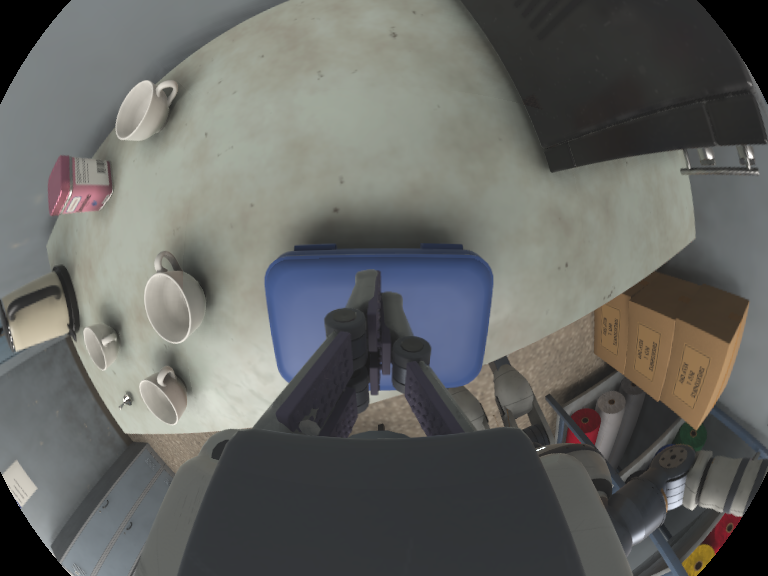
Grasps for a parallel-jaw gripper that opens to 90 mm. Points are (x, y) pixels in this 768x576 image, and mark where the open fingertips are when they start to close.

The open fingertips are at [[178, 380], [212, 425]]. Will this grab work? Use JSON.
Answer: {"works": false, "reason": "slips"}

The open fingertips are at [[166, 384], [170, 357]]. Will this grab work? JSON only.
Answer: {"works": true}

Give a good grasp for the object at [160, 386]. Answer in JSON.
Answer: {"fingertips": [[152, 364], [190, 396]]}

